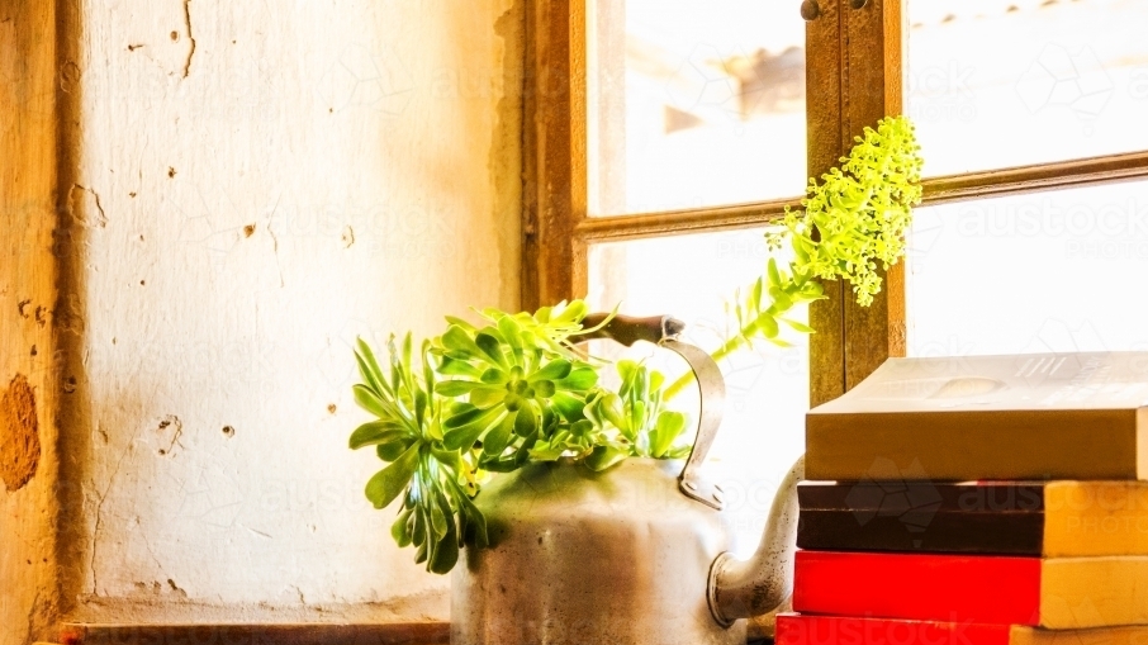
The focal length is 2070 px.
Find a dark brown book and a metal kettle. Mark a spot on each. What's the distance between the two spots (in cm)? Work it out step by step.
Dark brown book: at (999, 517), depth ≈ 106.5 cm
Metal kettle: at (620, 553), depth ≈ 126.0 cm
Gap across the image ≈ 19.9 cm
Depth gap = 126.0 − 106.5 = 19.5 cm
Straight-line distance = √(gap across the image² + depth gap²) = √(19.9² + 19.5²) = 27.9 cm
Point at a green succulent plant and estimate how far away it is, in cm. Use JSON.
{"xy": [561, 387], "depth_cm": 132.1}
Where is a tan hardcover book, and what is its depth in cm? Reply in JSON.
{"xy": [1011, 421], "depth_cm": 107.5}
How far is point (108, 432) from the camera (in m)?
1.36
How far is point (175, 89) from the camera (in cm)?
140.4
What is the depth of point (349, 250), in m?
1.50
